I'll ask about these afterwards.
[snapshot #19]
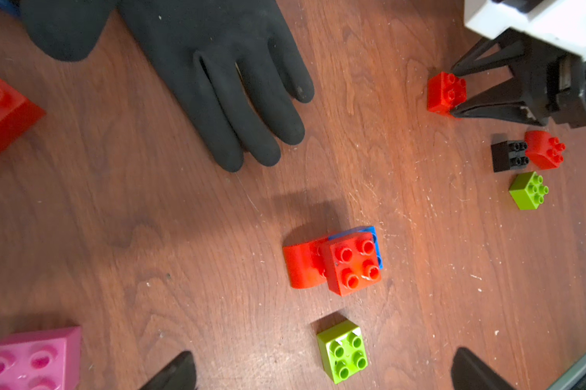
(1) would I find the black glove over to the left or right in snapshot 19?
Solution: left
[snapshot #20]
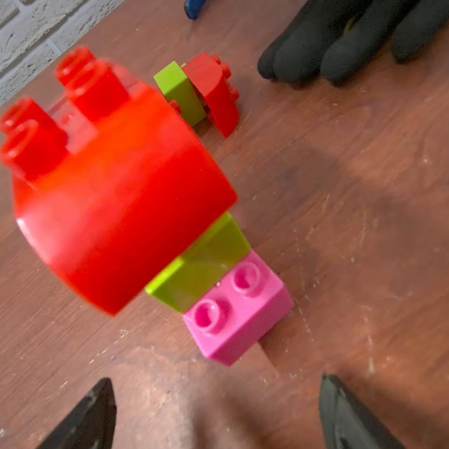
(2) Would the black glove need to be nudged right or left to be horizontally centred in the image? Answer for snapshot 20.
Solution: left
